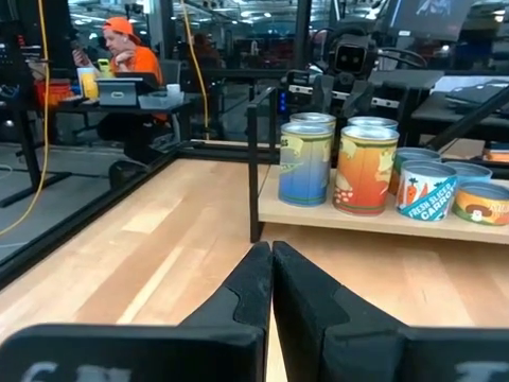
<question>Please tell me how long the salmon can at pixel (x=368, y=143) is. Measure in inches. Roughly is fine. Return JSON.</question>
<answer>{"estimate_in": 4}</answer>
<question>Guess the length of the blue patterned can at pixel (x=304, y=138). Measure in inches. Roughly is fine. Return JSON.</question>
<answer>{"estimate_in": 4}</answer>
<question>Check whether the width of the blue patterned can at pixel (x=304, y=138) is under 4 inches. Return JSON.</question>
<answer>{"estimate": true}</answer>
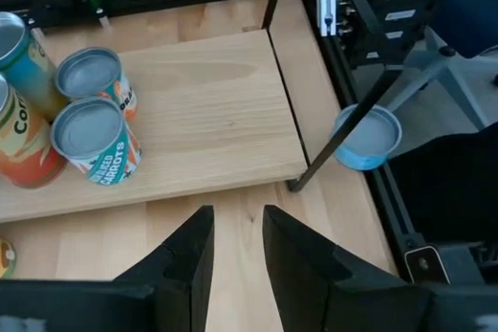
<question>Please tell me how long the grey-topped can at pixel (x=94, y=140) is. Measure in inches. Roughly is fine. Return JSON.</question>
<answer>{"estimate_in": 3}</answer>
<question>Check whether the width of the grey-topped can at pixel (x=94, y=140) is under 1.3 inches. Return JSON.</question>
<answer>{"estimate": false}</answer>
